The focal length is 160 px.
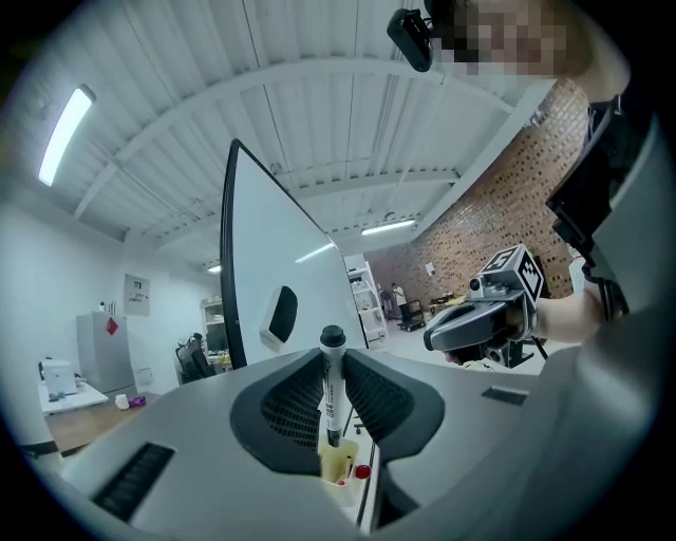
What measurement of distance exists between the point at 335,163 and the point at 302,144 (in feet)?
1.696

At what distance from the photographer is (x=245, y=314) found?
237mm

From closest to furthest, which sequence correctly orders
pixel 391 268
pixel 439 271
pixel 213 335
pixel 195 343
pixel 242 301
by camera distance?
pixel 242 301 < pixel 195 343 < pixel 213 335 < pixel 439 271 < pixel 391 268

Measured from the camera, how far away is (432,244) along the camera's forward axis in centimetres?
353.0

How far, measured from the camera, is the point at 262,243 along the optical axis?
0.343m

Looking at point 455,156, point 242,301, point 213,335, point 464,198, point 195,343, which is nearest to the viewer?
point 242,301

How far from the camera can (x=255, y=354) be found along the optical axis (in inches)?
8.85

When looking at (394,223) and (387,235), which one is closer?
(394,223)

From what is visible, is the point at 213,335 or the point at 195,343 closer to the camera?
the point at 195,343

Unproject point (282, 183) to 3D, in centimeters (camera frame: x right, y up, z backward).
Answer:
(-69.3, 111.5, -195.0)

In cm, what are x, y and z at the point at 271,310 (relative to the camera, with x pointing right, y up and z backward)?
(-11.7, -8.3, -28.4)

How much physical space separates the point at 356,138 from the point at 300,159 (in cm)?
69.2

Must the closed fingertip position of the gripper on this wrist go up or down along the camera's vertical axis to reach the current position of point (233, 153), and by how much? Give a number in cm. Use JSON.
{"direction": "up", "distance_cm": 33.2}

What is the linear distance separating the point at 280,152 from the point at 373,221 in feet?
8.806

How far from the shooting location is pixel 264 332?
10.09 inches

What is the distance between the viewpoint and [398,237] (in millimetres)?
3992

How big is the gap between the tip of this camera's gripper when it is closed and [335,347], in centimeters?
1.3

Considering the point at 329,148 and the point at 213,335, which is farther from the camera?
the point at 213,335

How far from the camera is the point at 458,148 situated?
5.773 feet

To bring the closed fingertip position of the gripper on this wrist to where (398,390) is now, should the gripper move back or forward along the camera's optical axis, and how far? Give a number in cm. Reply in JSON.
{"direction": "back", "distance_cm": 5.1}

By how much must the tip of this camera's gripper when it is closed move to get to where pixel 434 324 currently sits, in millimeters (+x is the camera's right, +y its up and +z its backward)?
(116, -19, -61)

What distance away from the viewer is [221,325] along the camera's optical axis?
2.905 meters

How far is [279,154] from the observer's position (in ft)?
4.993

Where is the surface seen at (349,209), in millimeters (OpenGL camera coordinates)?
(289, 1094, -2981)

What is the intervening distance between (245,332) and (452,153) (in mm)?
3243

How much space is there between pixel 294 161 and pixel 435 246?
349.7 cm

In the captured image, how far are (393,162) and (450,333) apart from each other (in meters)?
2.534
